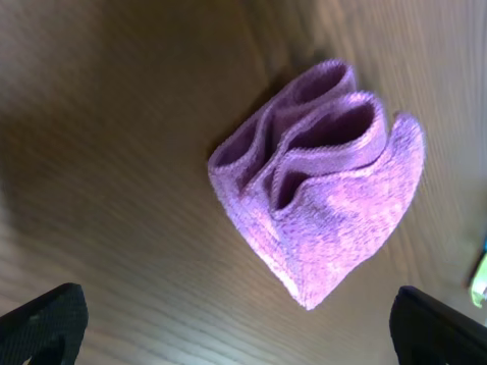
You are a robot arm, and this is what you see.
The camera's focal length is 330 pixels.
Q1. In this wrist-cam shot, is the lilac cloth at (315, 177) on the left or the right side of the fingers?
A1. Right

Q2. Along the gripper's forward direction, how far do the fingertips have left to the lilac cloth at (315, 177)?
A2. 78 millimetres

